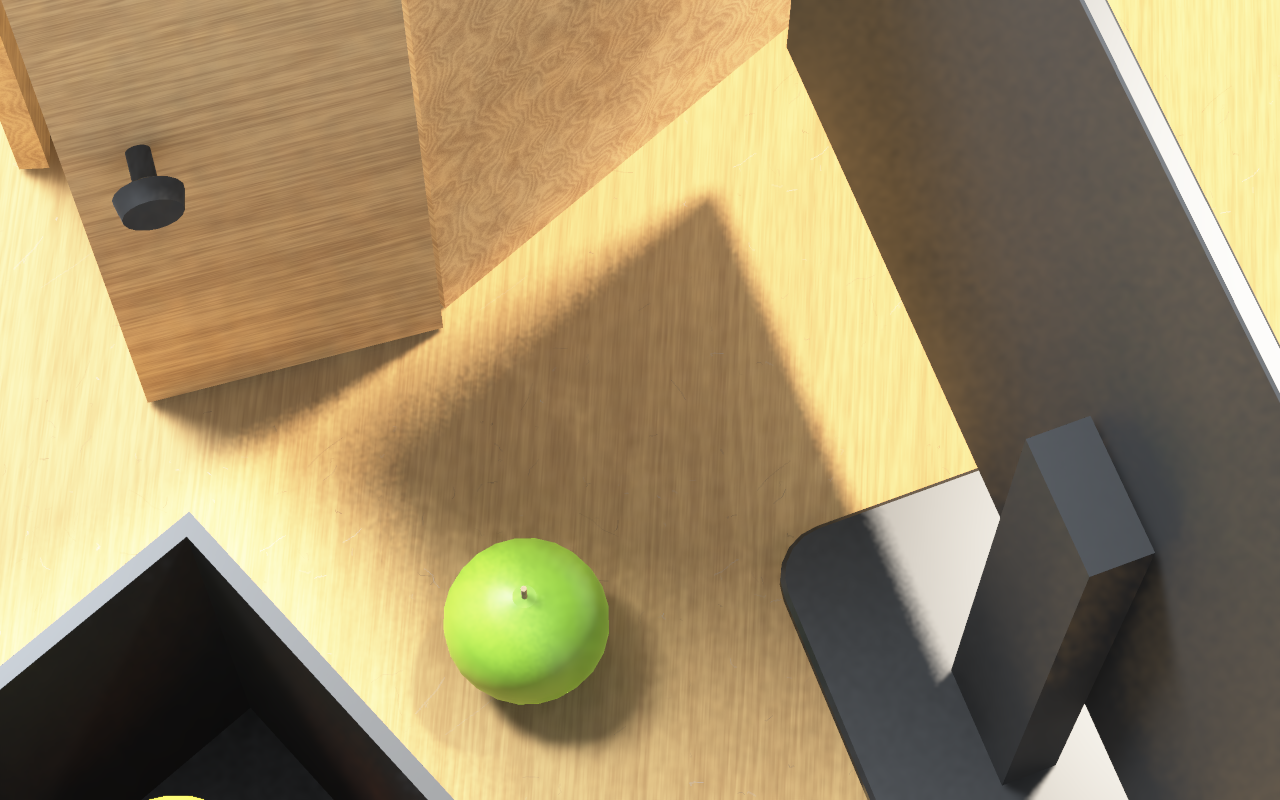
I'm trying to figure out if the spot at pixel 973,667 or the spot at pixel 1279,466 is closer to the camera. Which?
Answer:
That would be the spot at pixel 1279,466.
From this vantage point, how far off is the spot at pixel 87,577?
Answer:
I'd say 1.39 meters.
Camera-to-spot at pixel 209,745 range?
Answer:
About 1.35 meters.
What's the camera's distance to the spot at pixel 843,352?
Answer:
That's 1.43 meters.
